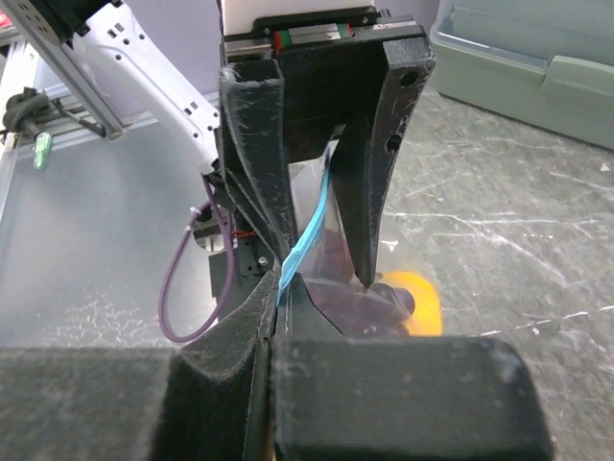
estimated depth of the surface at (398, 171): 24.5 inches
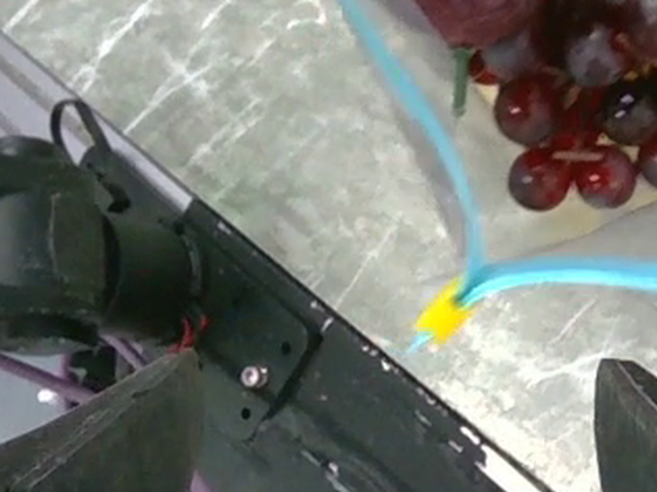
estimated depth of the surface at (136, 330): 18.2 inches
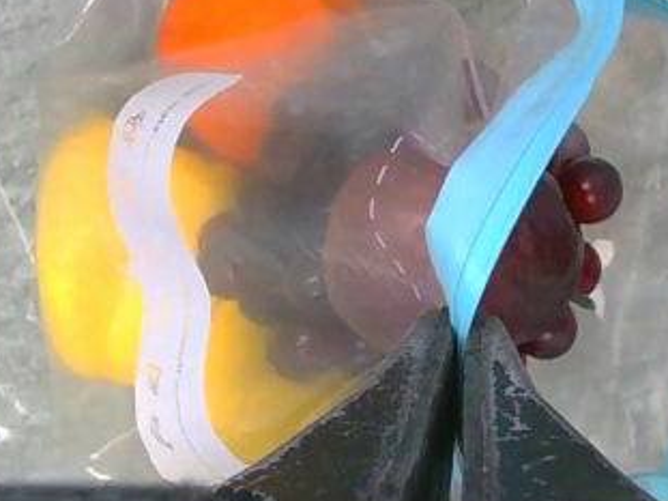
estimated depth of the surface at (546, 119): 5.9 inches
